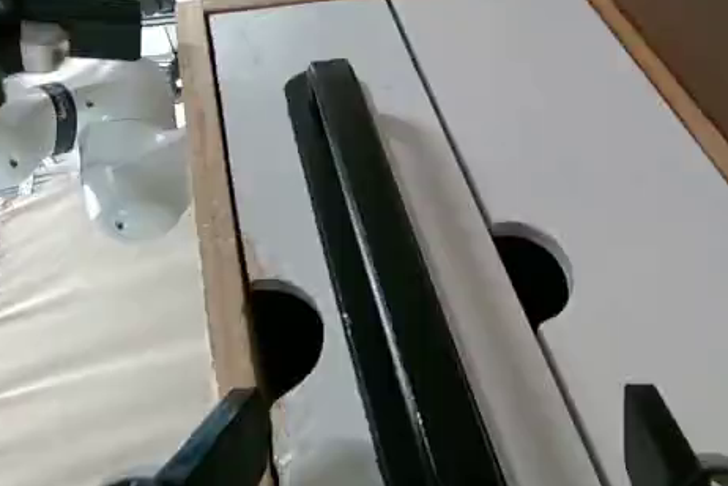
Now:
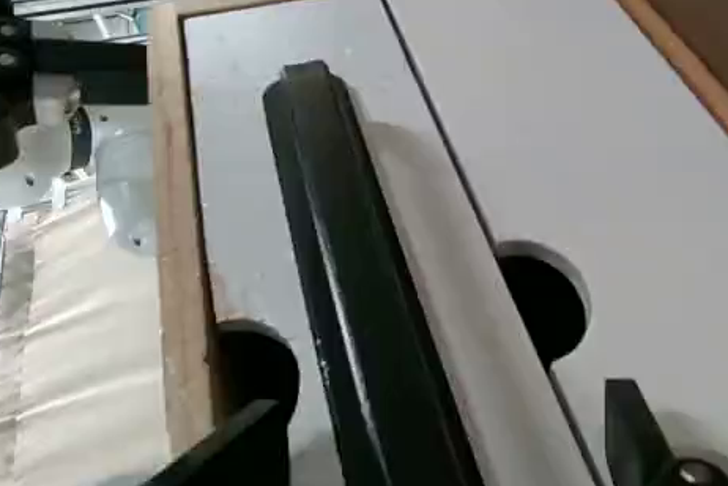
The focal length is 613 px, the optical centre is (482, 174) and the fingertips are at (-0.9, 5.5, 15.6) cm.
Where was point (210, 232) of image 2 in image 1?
[240, 205]
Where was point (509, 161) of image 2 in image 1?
[503, 154]
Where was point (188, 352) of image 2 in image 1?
[227, 305]
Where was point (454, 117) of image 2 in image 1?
[456, 114]
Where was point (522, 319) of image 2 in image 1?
[514, 289]
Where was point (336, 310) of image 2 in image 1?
[367, 272]
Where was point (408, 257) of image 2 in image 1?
[416, 231]
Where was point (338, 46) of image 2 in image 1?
[348, 46]
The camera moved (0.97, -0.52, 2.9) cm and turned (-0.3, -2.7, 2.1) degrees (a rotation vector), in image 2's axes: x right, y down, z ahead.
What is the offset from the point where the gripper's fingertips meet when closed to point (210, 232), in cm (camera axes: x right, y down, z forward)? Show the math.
In image 1: (240, 205)
Lens distortion: small
Corrected for the turn = (240, 205) rotated by (0.3, 2.7, -2.1) degrees = (274, 209)
Parallax in x = 274 - 210 = 64 px
Pixels from centre = 274 - 482 = -208 px
Depth = (focal length · move right - pixels from centre · move ahead) / parallax = (613 · 0.97 - (-208) · 2.9) / 64 = (594.61 - (-603.2)) / 64 = 1197.81 / 64 = 18.7 cm
Right of the camera = (x - centre x) · depth / focal length = (210 - 482) · 18.7 / 613 = -8.3 cm
Down from the camera = (y - centre y) · depth / focal length = (232 - 174) · 18.7 / 613 = 1.8 cm
From the fingertips = (right, down, depth) - fingertips = (-8.3, 1.8, 18.7) - (-0.9, 5.5, 15.6) = (-7.4, -3.7, 3.1) cm
Would closing now pinch that exact spot? no
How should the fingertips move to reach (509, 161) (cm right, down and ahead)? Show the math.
In image 1: (503, 154)
Lens distortion: small
Corrected for the turn = (503, 154) rotated by (0.3, 2.7, -2.1) degrees = (531, 149)
Parallax in x = 531 - 509 = 22 px
Pixels from centre = 531 - 482 = 49 px
Depth = (focal length · move right - pixels from centre · move ahead) / parallax = (613 · 0.97 - 49 · 2.9) / 22 = (594.61 - 142.1) / 22 = 452.51 / 22 = 20.6 cm
Right of the camera = (x - centre x) · depth / focal length = (509 - 482) · 20.6 / 613 = 0.9 cm
Down from the camera = (y - centre y) · depth / focal length = (161 - 174) · 20.6 / 613 = -0.4 cm
From the fingertips = (right, down, depth) - fingertips = (0.9, -0.4, 20.6) - (-0.9, 5.5, 15.6) = (1.8, -5.9, 5.0) cm
Would closing now pinch that exact spot? no
